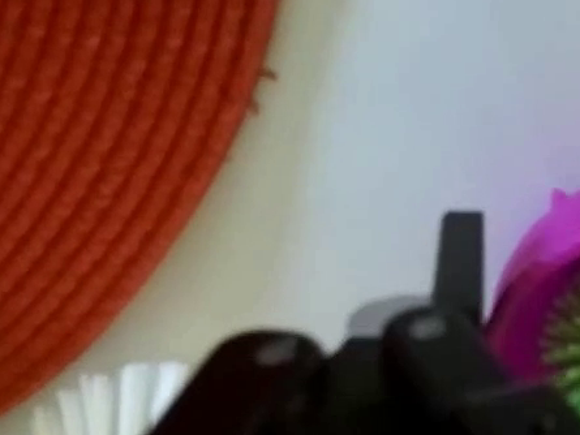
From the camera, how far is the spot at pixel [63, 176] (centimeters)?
21.1 centimeters.
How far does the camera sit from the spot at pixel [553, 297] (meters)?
0.173 meters.
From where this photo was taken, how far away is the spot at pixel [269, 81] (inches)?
7.7 inches.
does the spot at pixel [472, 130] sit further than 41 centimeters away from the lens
No.
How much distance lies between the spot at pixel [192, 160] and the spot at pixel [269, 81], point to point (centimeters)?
2.3 centimeters.
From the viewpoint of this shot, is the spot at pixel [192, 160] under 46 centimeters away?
Yes.
